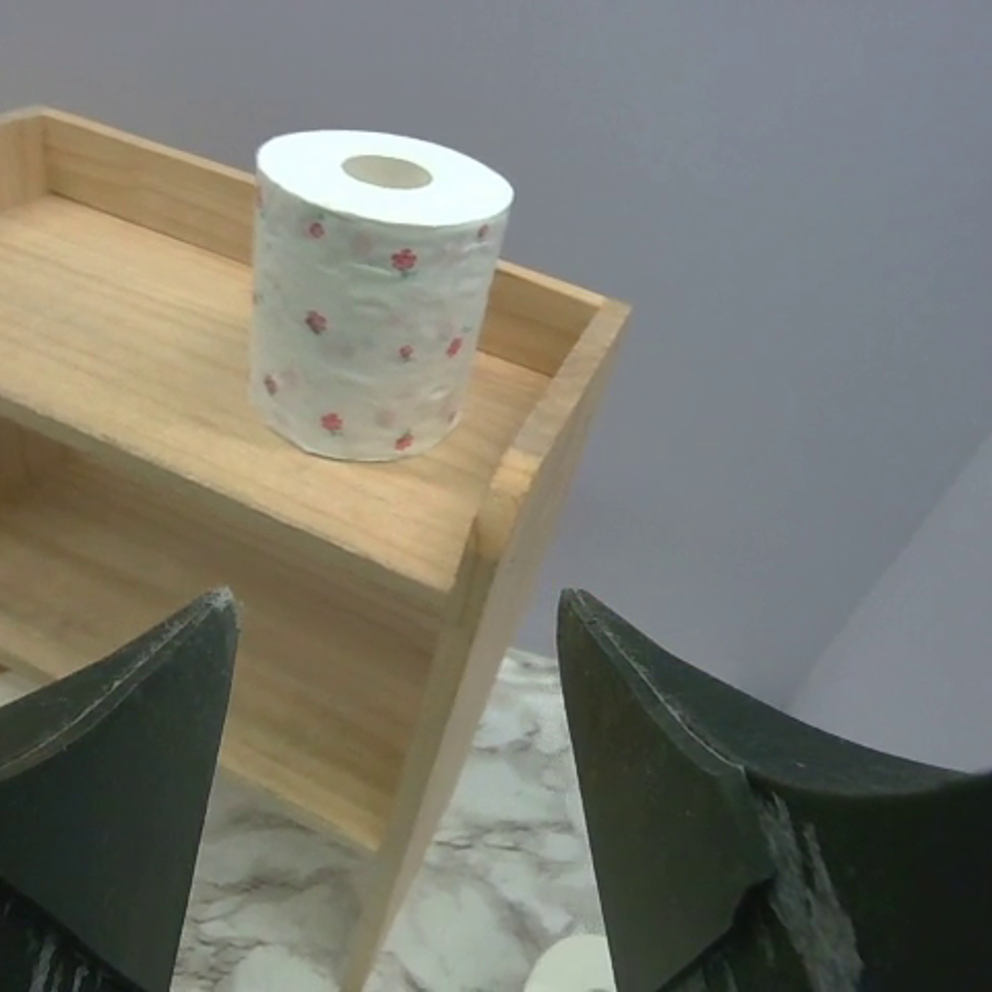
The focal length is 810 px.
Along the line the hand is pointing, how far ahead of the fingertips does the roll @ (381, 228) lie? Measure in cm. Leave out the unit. 19.3
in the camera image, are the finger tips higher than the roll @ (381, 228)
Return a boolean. False
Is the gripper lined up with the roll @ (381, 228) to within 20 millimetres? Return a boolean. False
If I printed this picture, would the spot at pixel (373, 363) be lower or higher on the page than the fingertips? Higher
